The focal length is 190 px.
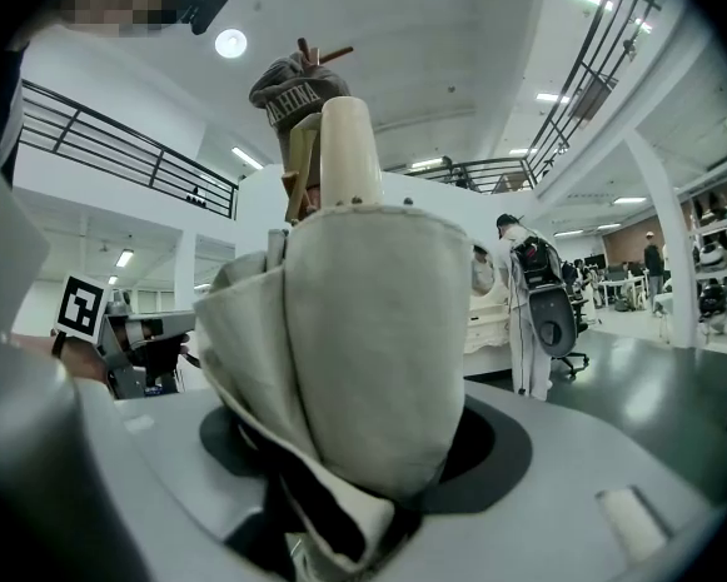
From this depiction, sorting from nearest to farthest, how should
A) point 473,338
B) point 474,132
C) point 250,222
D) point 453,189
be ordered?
point 473,338 < point 453,189 < point 250,222 < point 474,132

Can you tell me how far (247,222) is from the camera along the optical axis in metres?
2.825

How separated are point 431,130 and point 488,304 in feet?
18.048

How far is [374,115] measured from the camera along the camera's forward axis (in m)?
3.861

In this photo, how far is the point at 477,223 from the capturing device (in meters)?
1.896

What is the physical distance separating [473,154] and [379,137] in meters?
3.313

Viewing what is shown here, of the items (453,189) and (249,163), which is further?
(249,163)

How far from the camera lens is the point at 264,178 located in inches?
109.59

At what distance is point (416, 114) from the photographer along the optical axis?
377.5cm

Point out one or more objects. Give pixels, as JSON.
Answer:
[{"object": "folded umbrella", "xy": [338, 333]}]

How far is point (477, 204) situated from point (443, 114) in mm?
4142

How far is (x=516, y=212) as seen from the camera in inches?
113.82

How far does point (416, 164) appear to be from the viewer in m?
5.731

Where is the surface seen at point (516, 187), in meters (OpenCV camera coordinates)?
(3.274, -2.199, 3.065)

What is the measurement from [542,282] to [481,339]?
0.684 metres

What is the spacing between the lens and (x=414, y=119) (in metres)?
3.944

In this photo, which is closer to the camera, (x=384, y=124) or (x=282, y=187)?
(x=282, y=187)

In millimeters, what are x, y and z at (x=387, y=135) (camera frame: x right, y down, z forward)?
(695, -4566, 4586)
